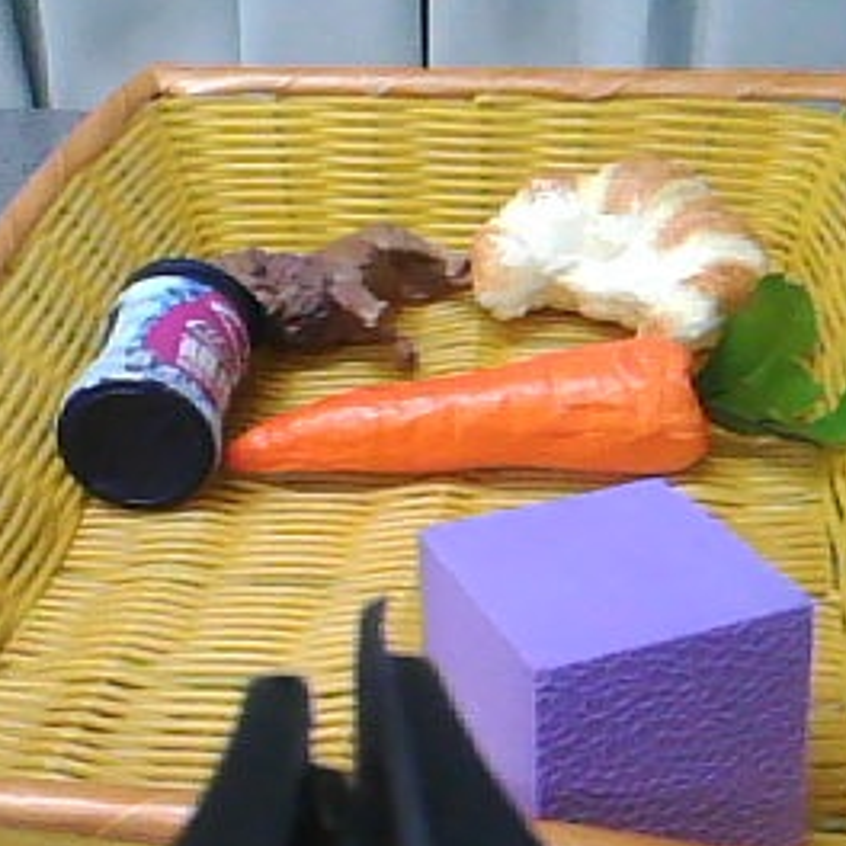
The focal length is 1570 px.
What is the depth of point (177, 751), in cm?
37.5
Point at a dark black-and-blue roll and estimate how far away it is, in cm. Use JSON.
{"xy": [165, 386], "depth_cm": 44.0}
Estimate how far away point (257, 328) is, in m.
0.508
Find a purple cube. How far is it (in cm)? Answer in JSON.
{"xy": [623, 661], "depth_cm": 29.2}
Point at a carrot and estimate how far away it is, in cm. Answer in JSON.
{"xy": [469, 414], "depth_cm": 45.8}
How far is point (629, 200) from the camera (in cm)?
52.2
